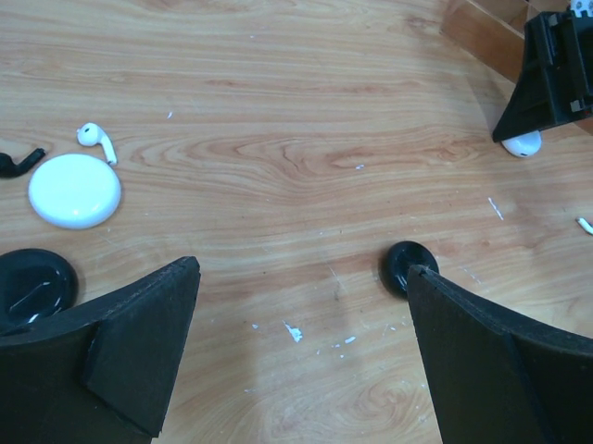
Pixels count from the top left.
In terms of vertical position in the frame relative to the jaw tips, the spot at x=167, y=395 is further down.
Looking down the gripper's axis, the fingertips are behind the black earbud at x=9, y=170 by 8.1 centimeters.
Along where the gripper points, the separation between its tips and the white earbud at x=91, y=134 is 12.0 centimeters.
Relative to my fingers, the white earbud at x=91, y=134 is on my left.
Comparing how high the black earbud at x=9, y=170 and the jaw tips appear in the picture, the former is higher.
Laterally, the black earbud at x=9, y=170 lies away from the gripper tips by 18.1 centimeters left.
